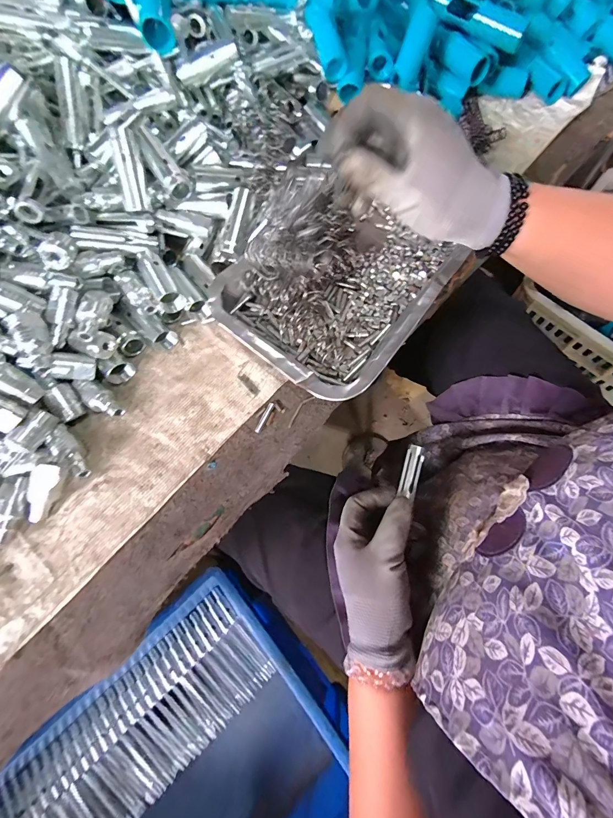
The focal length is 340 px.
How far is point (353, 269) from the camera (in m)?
0.324
